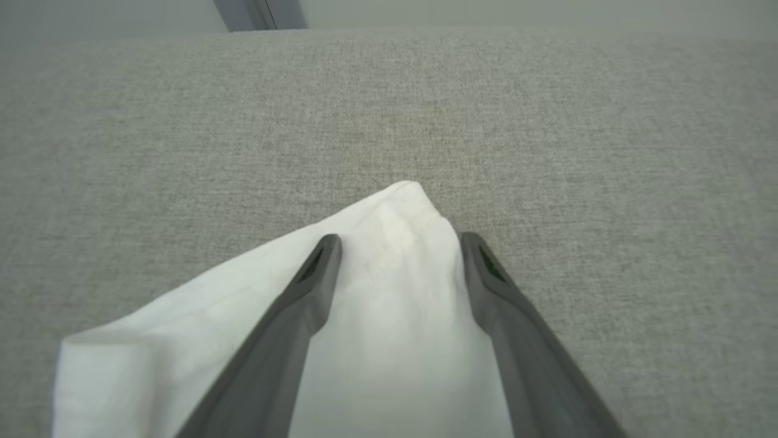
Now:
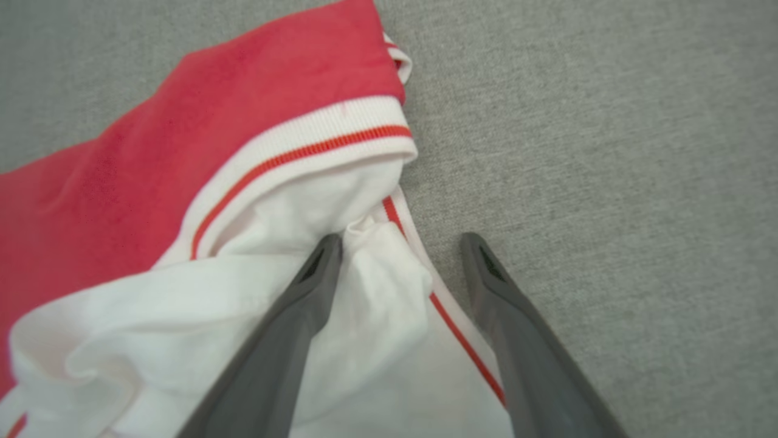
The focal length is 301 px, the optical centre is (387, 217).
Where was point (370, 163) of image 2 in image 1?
moved
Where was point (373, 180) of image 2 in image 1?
moved
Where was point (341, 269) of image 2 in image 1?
moved
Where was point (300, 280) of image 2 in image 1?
on the gripper
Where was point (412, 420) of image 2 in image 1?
out of view
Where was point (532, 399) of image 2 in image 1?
on the gripper
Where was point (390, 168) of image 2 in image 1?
moved
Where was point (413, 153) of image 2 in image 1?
moved
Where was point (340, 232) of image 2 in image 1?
moved
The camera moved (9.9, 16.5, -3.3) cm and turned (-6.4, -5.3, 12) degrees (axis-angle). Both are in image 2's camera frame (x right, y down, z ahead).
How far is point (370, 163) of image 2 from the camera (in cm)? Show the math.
Match in image 1: it moved, so can't triangulate
Depth by eye ≈ 8.7 cm
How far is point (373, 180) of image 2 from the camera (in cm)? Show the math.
Match in image 1: it moved, so can't triangulate
Depth by eye ≈ 9.0 cm
